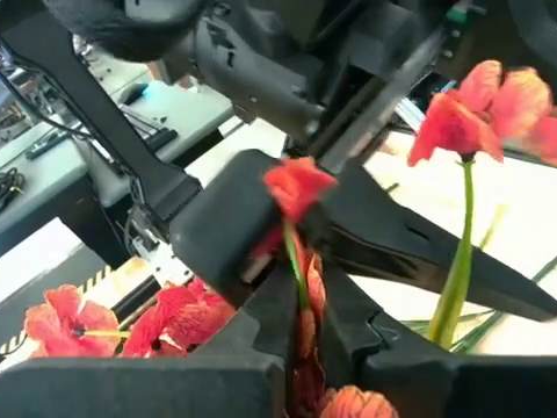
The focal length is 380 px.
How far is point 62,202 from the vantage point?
709 mm

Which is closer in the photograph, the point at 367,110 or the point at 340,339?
the point at 340,339

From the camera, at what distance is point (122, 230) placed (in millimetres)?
769

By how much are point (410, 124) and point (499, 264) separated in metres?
0.534

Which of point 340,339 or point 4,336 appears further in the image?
point 4,336

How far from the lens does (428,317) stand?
0.383m

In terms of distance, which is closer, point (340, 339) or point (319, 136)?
point (340, 339)

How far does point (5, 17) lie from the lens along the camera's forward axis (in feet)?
1.130

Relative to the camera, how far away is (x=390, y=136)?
2.079 feet

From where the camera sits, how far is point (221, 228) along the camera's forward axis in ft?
0.333

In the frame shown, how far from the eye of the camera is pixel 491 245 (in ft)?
1.364

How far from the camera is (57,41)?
0.377m

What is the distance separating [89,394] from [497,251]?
451 mm

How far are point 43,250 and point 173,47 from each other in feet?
10.123

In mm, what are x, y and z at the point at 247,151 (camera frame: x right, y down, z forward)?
(-9, -17, 111)

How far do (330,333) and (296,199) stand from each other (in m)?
0.038

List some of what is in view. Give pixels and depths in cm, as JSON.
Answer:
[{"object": "red flower", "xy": [297, 187], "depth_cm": 10.1}]

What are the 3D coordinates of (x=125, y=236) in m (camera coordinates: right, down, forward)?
(-0.257, 0.046, 0.623)
